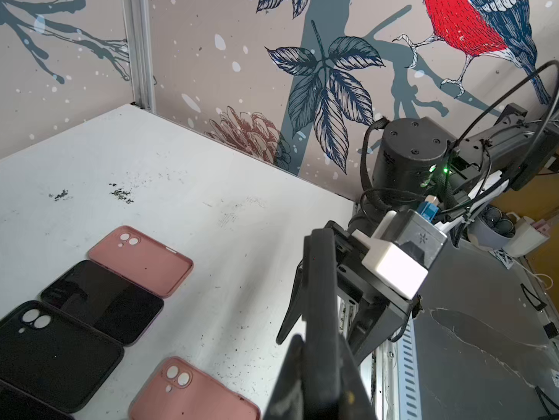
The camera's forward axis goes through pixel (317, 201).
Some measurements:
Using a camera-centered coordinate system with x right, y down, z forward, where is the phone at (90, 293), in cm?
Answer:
(-33.4, 13.2, 38.0)
